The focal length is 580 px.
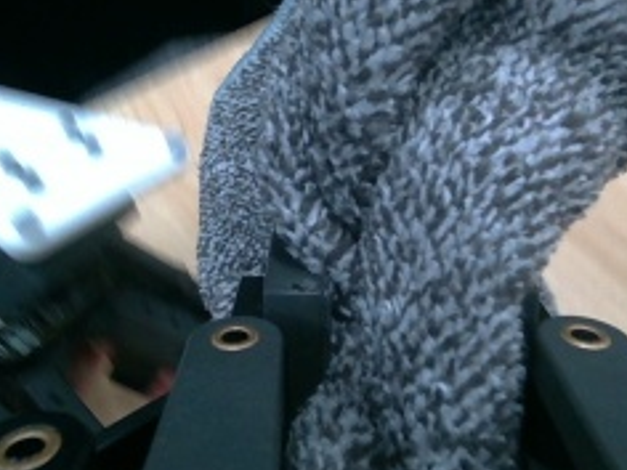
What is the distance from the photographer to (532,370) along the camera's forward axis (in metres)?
0.072

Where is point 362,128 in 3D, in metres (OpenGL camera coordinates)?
(0.007, 0.014, -0.077)

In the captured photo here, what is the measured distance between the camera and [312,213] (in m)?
0.084

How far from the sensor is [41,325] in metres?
0.177

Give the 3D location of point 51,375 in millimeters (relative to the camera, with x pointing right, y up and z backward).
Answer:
(-79, -42, -177)

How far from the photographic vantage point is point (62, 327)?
7.21 inches

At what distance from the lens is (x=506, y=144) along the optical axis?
72mm

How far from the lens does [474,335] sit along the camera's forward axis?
7.1 cm

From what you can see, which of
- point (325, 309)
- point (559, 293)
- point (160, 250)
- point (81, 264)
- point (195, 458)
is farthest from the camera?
point (160, 250)

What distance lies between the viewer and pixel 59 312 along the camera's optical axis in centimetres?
18.2

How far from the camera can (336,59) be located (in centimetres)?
7.5

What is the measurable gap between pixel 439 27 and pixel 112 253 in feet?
0.525

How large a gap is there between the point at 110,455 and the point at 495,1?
0.073m

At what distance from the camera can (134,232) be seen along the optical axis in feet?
1.121

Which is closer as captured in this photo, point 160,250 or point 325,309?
point 325,309

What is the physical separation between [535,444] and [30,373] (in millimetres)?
152

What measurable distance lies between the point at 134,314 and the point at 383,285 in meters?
0.138

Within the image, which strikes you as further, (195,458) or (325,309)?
(325,309)

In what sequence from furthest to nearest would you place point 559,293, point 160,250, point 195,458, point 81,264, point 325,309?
point 160,250 → point 559,293 → point 81,264 → point 325,309 → point 195,458

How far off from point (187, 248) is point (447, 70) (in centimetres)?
27.0

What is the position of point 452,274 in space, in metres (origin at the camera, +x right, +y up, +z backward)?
(0.017, -0.005, -0.072)

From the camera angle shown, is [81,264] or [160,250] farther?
[160,250]

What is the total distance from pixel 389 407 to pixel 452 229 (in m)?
0.024
